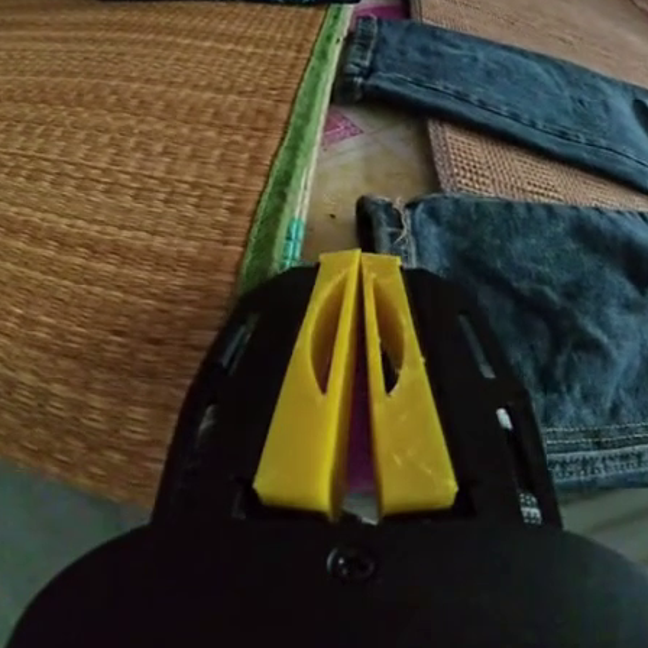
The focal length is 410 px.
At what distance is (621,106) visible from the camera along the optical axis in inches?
13.02

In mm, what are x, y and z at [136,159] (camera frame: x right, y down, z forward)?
(-98, -79, 187)

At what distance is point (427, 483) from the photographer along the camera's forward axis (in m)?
0.067

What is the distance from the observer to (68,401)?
13.9 centimetres

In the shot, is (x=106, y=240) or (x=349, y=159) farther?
(x=349, y=159)

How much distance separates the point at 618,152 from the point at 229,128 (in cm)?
32.2

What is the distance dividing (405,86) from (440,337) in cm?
24.3

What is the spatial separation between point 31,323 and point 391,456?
15.2cm

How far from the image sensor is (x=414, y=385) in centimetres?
8.1

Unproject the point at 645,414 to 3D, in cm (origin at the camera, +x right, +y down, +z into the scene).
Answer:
(17.4, 5.8, 18.2)

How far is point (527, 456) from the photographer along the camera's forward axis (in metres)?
0.069

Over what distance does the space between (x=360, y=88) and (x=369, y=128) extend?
3.0 centimetres

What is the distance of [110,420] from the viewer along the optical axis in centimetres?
14.0

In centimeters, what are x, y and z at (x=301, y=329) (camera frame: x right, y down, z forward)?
(-0.5, 0.1, 9.5)

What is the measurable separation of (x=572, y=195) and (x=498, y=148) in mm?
64

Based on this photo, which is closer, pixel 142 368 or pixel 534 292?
pixel 142 368

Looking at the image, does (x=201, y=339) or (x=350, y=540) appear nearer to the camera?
(x=350, y=540)

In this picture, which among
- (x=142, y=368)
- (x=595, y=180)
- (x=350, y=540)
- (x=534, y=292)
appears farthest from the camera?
(x=595, y=180)

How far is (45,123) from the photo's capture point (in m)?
0.192

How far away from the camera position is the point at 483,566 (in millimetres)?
50

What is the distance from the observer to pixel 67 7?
0.260m

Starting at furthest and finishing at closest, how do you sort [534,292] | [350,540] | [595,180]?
[595,180]
[534,292]
[350,540]

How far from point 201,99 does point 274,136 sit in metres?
0.057
